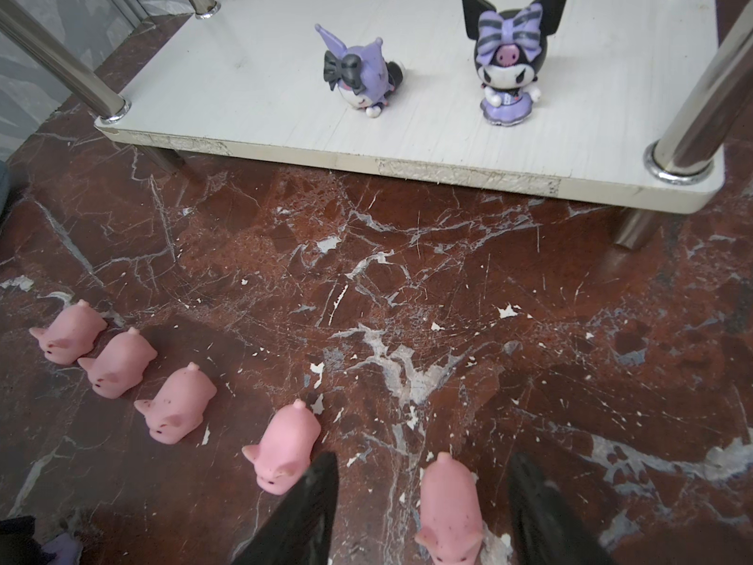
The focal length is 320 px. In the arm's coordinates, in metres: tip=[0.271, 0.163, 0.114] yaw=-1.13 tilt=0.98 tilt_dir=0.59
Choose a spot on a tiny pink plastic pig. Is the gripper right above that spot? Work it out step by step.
Tiny pink plastic pig: at (281, 456)
Going straight down, the gripper lands at: (448, 468)
Error right in the image ≈ -0.095 m
Error up in the image ≈ 0.006 m
Image right, in the arm's axes = (cos(yaw), sin(yaw)) = (cos(-1.13), sin(-1.13)) = (0.427, -0.904)
Image up, in the arm's axes = (-sin(yaw), cos(yaw)) = (0.904, 0.427)
Move = error right × image right + error up × image up = -0.095 × (0.427, -0.904) + 0.006 × (0.904, 0.427) = (-0.035, 0.088) m
Goal = tip + move = (0.271, 0.163) + (-0.035, 0.088) = (0.236, 0.251) m
Length of the move = √((-0.035)² + 0.088²) = 0.095 m
Lined up (within 0.02 m)? 0.095 ≥ 0.02, so no
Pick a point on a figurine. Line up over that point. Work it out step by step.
Figurine: at (365, 77)
Going straight down, the gripper lands at: (448, 468)
Error right in the image ≈ -0.033 m
Error up in the image ≈ 0.206 m
Image right, in the arm's axes = (cos(yaw), sin(yaw)) = (cos(-1.13), sin(-1.13)) = (0.427, -0.904)
Image up, in the arm's axes = (-sin(yaw), cos(yaw)) = (0.904, 0.427)
Move = error right × image right + error up × image up = -0.033 × (0.427, -0.904) + 0.206 × (0.904, 0.427) = (0.172, 0.118) m
Goal = tip + move = (0.271, 0.163) + (0.172, 0.118) = (0.443, 0.281) m
Length of the move = √(0.172² + 0.118²) = 0.209 m
Already lined up (within 0.02 m)? 0.209 ≥ 0.02, so no
